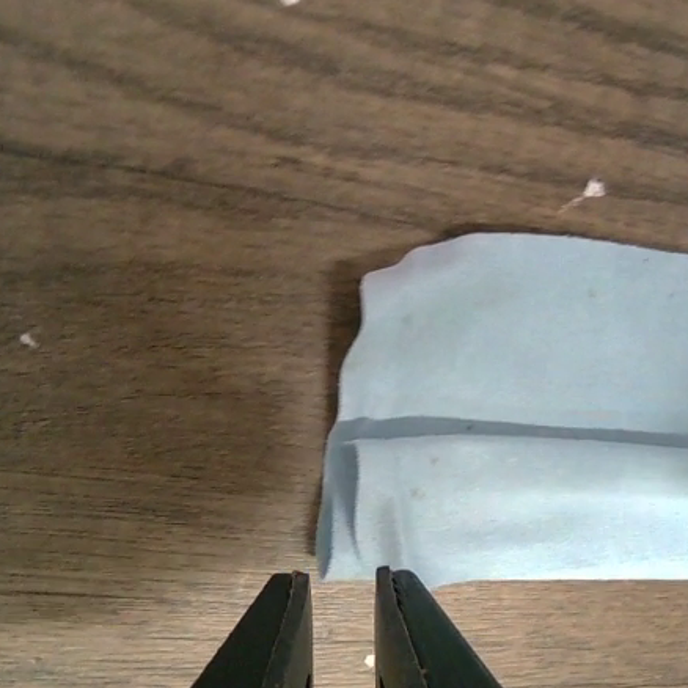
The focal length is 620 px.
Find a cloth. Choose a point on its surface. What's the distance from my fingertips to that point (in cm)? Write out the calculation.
Where the fingertips would meet: at (344, 606), depth ≈ 9.5 cm
Cloth: at (566, 407), depth ≈ 13.1 cm
Forward = object depth - fingertip depth = 13.1 - 9.5 = 3.6 cm
Right of the fingertips ≈ 4.8 cm
Down from the fingertips ≈ -2.9 cm
Straight-line distance = √(forward² + right² + down²) = √(3.6² + 4.8² + (-2.9)²) = 6.7 cm
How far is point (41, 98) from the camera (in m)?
0.096
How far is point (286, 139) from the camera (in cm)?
10.7
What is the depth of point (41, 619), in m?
0.111
